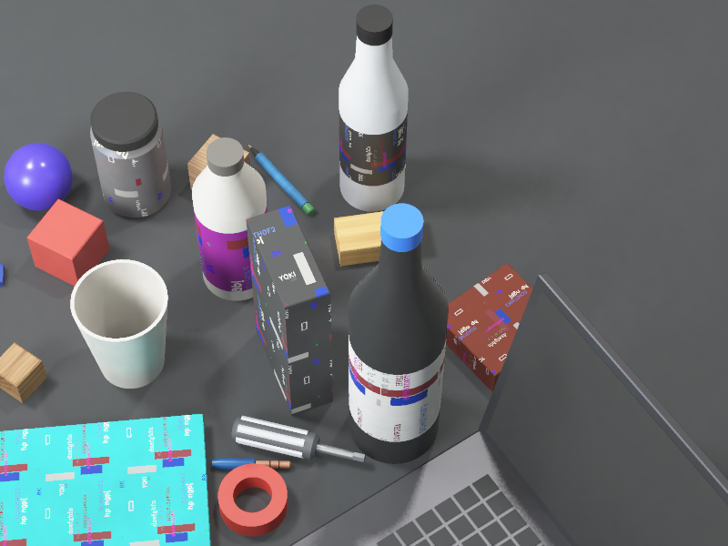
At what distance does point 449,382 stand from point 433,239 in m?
0.149

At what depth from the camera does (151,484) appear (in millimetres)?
1390

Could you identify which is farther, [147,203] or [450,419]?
[147,203]

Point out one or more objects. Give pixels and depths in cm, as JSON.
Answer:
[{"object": "cup", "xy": [123, 313], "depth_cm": 146.0}, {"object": "cube", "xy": [68, 242], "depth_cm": 148.2}]

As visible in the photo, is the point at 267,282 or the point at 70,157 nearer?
the point at 267,282

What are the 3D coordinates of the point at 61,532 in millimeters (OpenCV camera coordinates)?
(-244, 209, 1366)

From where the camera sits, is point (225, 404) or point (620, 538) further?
point (225, 404)

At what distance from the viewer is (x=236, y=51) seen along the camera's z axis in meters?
1.665

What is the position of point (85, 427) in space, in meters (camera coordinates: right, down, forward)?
(-0.233, 0.129, 1.419)

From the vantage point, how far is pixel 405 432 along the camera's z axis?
1374 mm

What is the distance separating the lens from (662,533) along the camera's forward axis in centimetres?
125.1

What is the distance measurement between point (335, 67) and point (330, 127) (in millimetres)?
74

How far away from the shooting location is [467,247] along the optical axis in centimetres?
153.9

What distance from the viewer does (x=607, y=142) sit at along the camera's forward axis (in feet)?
5.267

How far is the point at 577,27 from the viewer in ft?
5.523

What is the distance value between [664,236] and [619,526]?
34.7 centimetres

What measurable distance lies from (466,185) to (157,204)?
286 millimetres

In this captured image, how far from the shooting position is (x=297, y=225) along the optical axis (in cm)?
133.9
